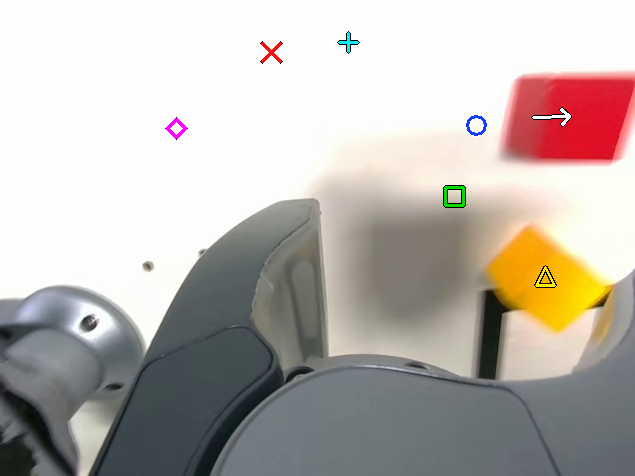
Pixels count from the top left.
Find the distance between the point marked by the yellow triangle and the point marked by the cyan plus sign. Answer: distance from the point marked by the yellow triangle to the point marked by the cyan plus sign is roughly 16.7 cm
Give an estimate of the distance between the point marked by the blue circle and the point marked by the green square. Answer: From the point marked by the blue circle to the point marked by the green square it is 4.3 cm.
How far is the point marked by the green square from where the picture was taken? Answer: The z-distance from the camera to the point marked by the green square is 23.8 cm.
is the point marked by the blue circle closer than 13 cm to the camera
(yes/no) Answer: no
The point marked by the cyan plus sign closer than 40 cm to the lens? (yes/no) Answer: yes
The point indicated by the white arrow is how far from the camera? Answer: The z-distance from the camera to the point indicated by the white arrow is 17.8 cm.
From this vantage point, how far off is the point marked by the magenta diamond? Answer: The range from the camera to the point marked by the magenta diamond is 23.7 cm.
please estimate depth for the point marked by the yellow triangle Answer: Seen from the camera, the point marked by the yellow triangle lies at a depth of 21.1 cm.
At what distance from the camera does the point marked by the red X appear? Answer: The estimated depth of the point marked by the red X from the camera is 21.6 cm.
